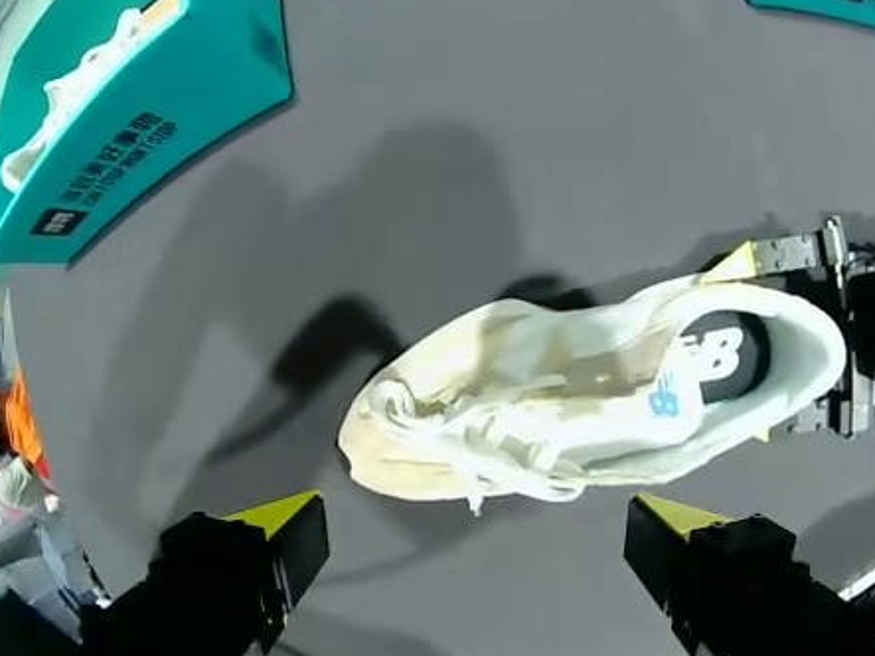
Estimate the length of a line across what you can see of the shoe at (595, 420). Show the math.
Actual span ≈ 8.5 cm
Opposite edges: (581, 312), (604, 484)
Span in the image = sqrt((604 - 581)^2 + (484 - 312)^2) = 174 px
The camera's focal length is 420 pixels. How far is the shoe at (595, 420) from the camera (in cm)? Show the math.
Depth = focal length * actual span / span in the image = 420 * 8.5 / 174 = 20.5 cm
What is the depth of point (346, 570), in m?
0.313
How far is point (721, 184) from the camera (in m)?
0.249
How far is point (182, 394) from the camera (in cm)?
30.2
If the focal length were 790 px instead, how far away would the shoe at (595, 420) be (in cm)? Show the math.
Depth = focal length * actual span / span in the image = 790 * 8.5 / 174 = 38.6 cm
